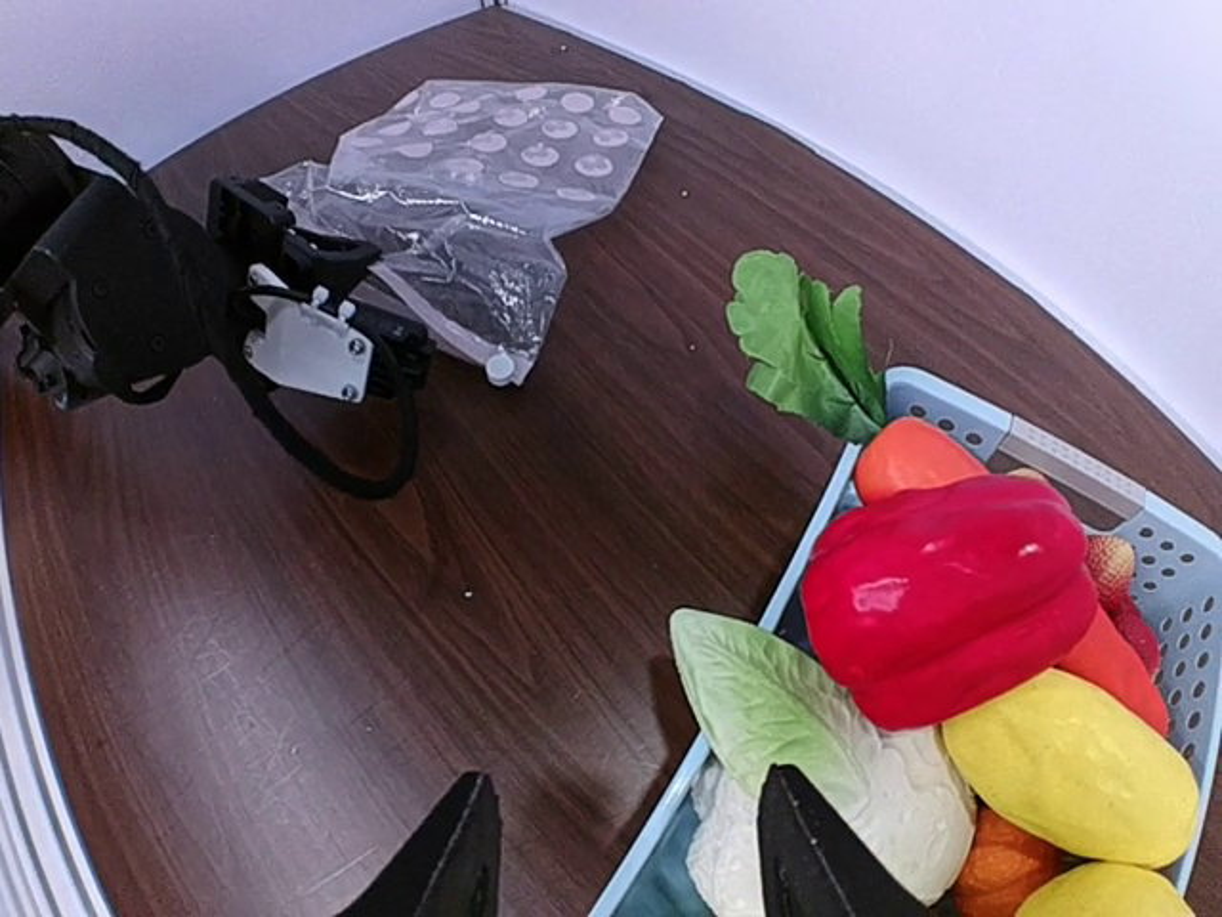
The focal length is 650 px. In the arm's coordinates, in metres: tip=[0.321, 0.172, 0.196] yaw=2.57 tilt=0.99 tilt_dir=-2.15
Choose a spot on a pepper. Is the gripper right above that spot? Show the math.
Pepper: pixel (944, 593)
Going straight down, the gripper lands at: (628, 817)
Offset right in the picture ≈ 0.088 m
Offset up in the picture ≈ 0.050 m
Picture right, in the arm's axes = (cos(yaw), sin(yaw)) = (cos(2.57), sin(2.57)) = (-0.841, 0.541)
Picture up, in the arm's axes = (-sin(yaw), cos(yaw)) = (-0.541, -0.841)
Move = offset right * picture right + offset up * picture up = 0.088 * (-0.841, 0.541) + 0.050 * (-0.541, -0.841) = (-0.101, 0.006) m
New position = tip + move = (0.321, 0.172) + (-0.101, 0.006) = (0.220, 0.178) m
Distance to move = sqrt((-0.101)^2 + 0.006^2) = 0.101 m
Lined up (within 0.02 m)? 0.101 >= 0.02, so no
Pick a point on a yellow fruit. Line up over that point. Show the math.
Yellow fruit: pixel (1054, 753)
Going straight down, the gripper lands at: (628, 817)
Offset right in the picture ≈ 0.136 m
Offset up in the picture ≈ 0.001 m
Picture right, in the arm's axes = (cos(yaw), sin(yaw)) = (cos(2.57), sin(2.57)) = (-0.841, 0.541)
Picture up, in the arm's axes = (-sin(yaw), cos(yaw)) = (-0.541, -0.841)
Move = offset right * picture right + offset up * picture up = 0.136 * (-0.841, 0.541) + 0.001 * (-0.541, -0.841) = (-0.115, 0.073) m
New position = tip + move = (0.321, 0.172) + (-0.115, 0.073) = (0.206, 0.245) m
Distance to move = sqrt((-0.115)^2 + 0.073^2) = 0.136 m
Lined up before the move (within 0.02 m)? 0.136 >= 0.02, so no
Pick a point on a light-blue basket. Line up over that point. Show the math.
Light-blue basket: pixel (1177, 591)
Going straight down, the gripper lands at: (628, 817)
Offset right in the picture ≈ 0.278 m
Offset up in the picture ≈ 0.063 m
Picture right, in the arm's axes = (cos(yaw), sin(yaw)) = (cos(2.57), sin(2.57)) = (-0.841, 0.541)
Picture up, in the arm's axes = (-sin(yaw), cos(yaw)) = (-0.541, -0.841)
Move = offset right * picture right + offset up * picture up = 0.278 * (-0.841, 0.541) + 0.063 * (-0.541, -0.841) = (-0.268, 0.097) m
New position = tip + move = (0.321, 0.172) + (-0.268, 0.097) = (0.053, 0.269) m
Distance to move = sqrt((-0.268)^2 + 0.097^2) = 0.285 m
Lined up before the move (within 0.02 m)? 0.285 >= 0.02, so no
